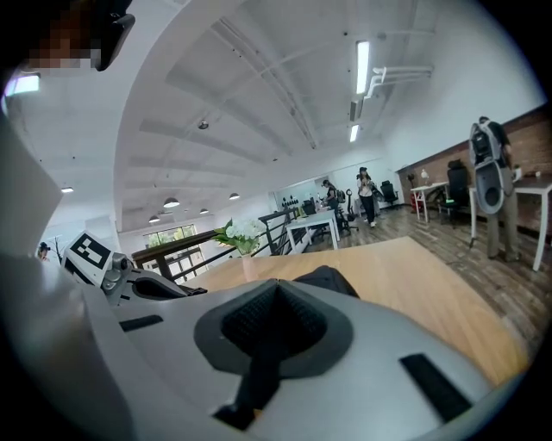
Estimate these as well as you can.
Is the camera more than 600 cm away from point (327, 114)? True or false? False
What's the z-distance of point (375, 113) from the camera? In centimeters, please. 252 cm
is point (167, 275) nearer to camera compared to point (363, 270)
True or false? False
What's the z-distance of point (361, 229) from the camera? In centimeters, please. 308 cm
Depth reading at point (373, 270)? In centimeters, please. 36 cm
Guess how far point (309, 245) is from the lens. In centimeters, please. 317 cm
